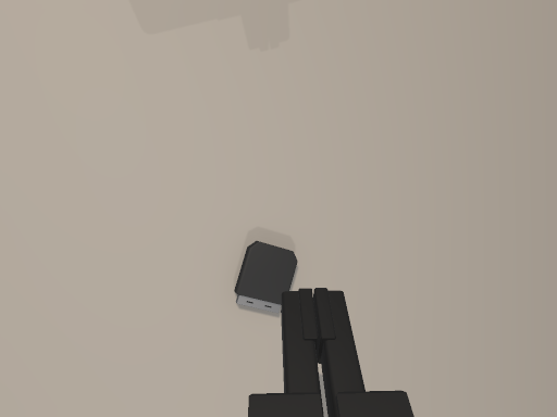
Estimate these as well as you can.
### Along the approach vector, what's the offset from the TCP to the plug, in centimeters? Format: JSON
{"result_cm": 7.4}

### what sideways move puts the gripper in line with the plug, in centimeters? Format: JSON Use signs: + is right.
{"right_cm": -2.1}

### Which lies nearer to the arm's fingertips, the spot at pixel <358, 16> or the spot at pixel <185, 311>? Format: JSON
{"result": "spot at pixel <185, 311>"}

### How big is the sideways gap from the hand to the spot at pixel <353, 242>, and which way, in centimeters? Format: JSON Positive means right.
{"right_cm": 4.8}

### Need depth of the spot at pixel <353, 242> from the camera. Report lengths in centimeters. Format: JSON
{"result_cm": 26.9}

